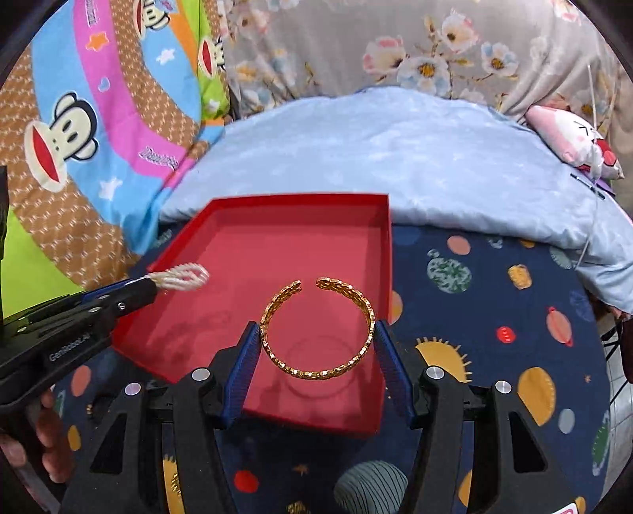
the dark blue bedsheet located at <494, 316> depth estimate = 18.6 cm
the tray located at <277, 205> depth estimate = 30.3 cm
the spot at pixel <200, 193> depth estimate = 36.8 cm
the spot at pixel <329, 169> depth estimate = 36.1 cm
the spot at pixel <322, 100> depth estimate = 81.4 cm
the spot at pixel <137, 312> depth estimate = 20.1 cm
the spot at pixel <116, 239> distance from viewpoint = 30.9 cm
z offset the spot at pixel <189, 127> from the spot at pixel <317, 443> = 36.1 cm
